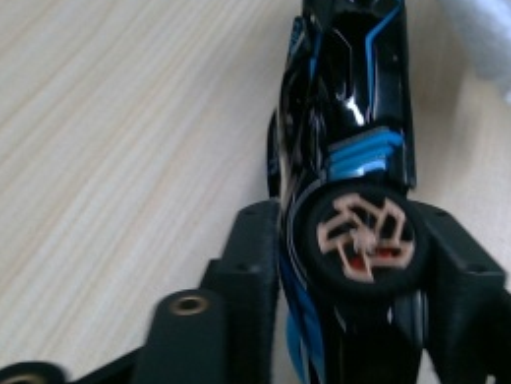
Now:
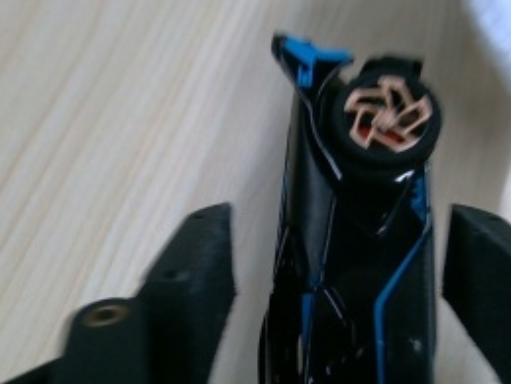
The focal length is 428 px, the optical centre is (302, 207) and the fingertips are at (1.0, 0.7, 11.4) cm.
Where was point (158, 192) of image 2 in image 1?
[138, 153]
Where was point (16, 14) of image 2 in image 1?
[29, 11]
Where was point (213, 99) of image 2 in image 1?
[200, 85]
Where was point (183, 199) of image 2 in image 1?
[162, 161]
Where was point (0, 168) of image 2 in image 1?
out of view
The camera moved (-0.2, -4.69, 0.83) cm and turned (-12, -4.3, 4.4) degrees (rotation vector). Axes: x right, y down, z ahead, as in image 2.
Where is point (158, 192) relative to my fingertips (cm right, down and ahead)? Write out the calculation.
In image 1: (138, 153)
Lens distortion: small
With the camera's turn undone = (138, 153) rotated by (12, 4.3, -4.4) degrees = (160, 73)
Parallax in y = 73 - 192 = -119 px
Pixels from centre = 73 - 207 = -134 px
Depth = (focal length × move down - pixels from centre × move ahead) / parallax = (428 × (-4.69) - (-134) × 0.83) / (-119) = (-2007.32 - (-111.22)) / (-119) = -1896.1 / (-119) = 15.9 cm
Right of the camera = (x - centre x) × depth / focal length = (158 - 302) × 15.9 / 428 = -5.3 cm
Down from the camera = (y - centre y) × depth / focal length = (192 - 207) × 15.9 / 428 = -0.6 cm
Offset = (right, down, depth) - fingertips = (-5.3, -0.6, 15.9) - (1.0, 0.7, 11.4) = (-6.3, -1.3, 4.5) cm
Is that point where the fingertips would close? no
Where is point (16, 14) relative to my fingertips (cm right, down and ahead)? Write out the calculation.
In image 1: (29, 11)
Lens distortion: small
With the camera's turn undone = (29, 11) rotated by (12, 4.3, -4.4) degrees = (24, -74)
Parallax in y = -74 - 14 = -88 px
Pixels from centre = -74 - 207 = -281 px
Depth = (focal length × move down - pixels from centre × move ahead) / parallax = (428 × (-4.69) - (-281) × 0.83) / (-88) = (-2007.32 - (-233.23)) / (-88) = -1774.09 / (-88) = 20.2 cm
Right of the camera ≈ -13.7 cm
Down from the camera ≈ -9.2 cm
Offset = (right, down, depth) - fingertips = (-13.7, -9.2, 20.2) - (1.0, 0.7, 11.4) = (-14.7, -9.9, 8.8) cm
Is that point where the fingertips would close? no
